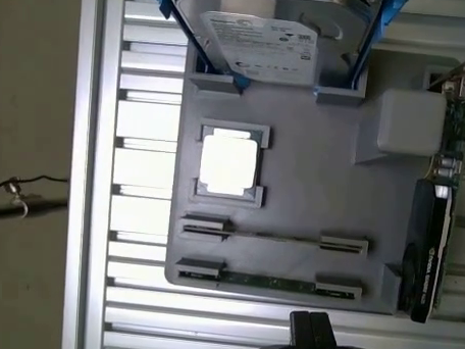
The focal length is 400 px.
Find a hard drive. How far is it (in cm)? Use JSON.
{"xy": [263, 43], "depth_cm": 23.1}
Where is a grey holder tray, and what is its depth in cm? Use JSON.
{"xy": [311, 181], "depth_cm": 32.2}
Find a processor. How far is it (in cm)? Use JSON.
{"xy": [228, 160], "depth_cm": 31.0}
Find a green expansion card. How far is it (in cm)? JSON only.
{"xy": [432, 233], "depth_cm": 24.9}
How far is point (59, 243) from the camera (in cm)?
125.0
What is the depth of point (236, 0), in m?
0.183
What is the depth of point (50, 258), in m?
1.257
